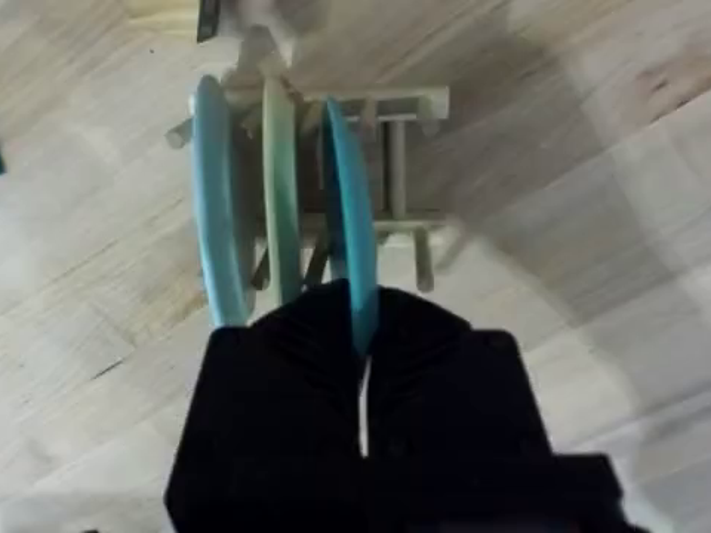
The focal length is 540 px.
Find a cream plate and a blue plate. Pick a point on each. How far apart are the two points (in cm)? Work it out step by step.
Cream plate: at (277, 176), depth ≈ 19.9 cm
Blue plate: at (217, 208), depth ≈ 19.9 cm
Offset across the image ≈ 2.5 cm
Depth offset = 19.9 − 19.9 = 0.0 cm
Total distance = √(offset across the image² + depth offset²) = √(2.5² + 0.0²) = 2.5 cm
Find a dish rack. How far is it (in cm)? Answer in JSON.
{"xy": [399, 148], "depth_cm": 27.5}
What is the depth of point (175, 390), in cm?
36.3
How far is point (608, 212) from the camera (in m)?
0.292
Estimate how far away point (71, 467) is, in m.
0.400
